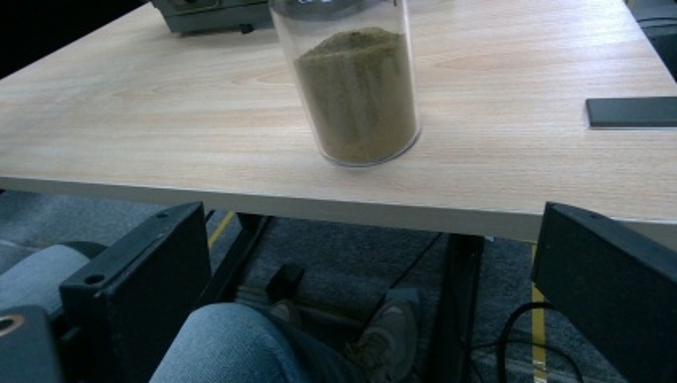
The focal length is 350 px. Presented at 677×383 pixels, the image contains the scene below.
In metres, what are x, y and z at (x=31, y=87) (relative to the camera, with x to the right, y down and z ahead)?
(-0.352, -0.119, 0.398)

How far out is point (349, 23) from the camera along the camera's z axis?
0.112 meters

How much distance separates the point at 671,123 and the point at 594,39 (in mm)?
80

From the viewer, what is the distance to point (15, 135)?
28.7 cm

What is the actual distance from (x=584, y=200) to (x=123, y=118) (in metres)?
0.287

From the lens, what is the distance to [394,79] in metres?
0.129

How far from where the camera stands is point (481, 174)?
131 mm

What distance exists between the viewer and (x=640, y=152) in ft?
0.394

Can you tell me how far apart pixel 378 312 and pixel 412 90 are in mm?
507

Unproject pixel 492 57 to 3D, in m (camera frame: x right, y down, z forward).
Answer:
(0.086, -0.075, 0.194)

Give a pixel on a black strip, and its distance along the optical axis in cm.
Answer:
[634,110], 13.3 cm

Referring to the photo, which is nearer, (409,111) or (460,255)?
(409,111)

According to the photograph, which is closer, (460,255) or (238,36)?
(238,36)

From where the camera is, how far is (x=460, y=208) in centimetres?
12.2

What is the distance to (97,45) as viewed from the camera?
491 millimetres

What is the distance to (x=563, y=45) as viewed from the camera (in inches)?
7.24

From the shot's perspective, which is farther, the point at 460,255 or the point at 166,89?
the point at 460,255

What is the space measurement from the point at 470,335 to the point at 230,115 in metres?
0.524
